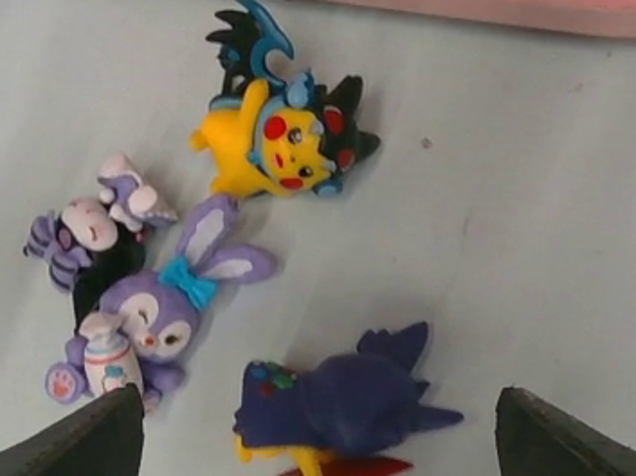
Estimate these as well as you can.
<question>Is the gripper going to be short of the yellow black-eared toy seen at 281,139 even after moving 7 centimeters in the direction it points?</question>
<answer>Yep.</answer>
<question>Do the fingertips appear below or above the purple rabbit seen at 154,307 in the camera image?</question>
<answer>Below.</answer>
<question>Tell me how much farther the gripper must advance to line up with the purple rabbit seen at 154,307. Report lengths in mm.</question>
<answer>About 82 millimeters.</answer>
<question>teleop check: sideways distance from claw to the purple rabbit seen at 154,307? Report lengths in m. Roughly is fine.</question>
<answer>0.06 meters to the left.</answer>
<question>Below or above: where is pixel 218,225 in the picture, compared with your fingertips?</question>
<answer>Above.</answer>
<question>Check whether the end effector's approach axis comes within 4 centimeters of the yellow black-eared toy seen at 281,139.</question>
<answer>Yep.</answer>
